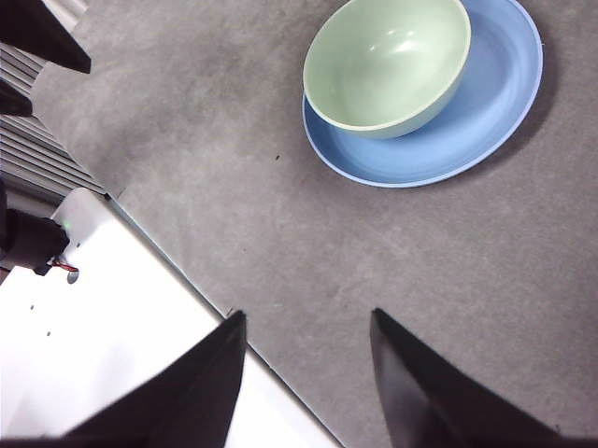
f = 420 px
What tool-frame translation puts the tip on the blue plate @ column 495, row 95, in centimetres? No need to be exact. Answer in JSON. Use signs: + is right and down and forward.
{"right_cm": 15, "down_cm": -4, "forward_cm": 26}
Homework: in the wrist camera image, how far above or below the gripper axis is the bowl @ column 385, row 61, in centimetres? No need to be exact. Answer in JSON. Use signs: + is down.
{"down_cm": -7}
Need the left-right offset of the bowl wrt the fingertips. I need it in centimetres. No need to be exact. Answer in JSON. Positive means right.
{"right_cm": 7}
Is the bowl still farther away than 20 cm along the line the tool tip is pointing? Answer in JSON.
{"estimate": true}
